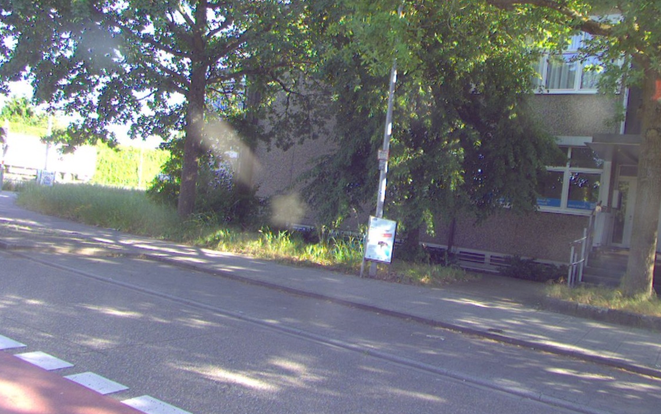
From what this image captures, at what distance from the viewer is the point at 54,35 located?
56.3 feet

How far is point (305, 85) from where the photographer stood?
19.9 meters

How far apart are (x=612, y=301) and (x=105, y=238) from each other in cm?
1111

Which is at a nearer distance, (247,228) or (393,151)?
(393,151)

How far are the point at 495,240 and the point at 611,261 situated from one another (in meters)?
4.59

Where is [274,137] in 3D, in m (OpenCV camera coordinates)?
(-2.09, -2.53, 22.20)

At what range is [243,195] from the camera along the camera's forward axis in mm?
19380

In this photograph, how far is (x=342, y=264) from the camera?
12.6 metres

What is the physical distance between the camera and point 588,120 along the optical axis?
1827 centimetres

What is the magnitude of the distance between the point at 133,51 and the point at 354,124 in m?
5.96

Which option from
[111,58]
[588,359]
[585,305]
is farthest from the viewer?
[111,58]

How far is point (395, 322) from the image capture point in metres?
8.45

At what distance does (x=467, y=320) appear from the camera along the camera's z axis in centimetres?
880

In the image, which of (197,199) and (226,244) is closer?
(226,244)

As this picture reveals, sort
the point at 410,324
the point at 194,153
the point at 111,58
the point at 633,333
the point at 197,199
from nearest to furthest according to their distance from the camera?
the point at 410,324 → the point at 633,333 → the point at 111,58 → the point at 194,153 → the point at 197,199

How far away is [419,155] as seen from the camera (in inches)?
559

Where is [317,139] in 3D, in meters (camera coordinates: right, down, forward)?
(-0.47, -2.48, 22.51)

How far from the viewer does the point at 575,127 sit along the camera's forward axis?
18476mm

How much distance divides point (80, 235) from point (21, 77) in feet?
22.1

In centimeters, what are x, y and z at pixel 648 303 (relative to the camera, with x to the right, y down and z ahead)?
(557, 163, 991)

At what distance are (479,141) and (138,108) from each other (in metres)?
11.4

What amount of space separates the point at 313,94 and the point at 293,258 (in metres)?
12.4

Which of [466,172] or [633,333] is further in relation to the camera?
[466,172]
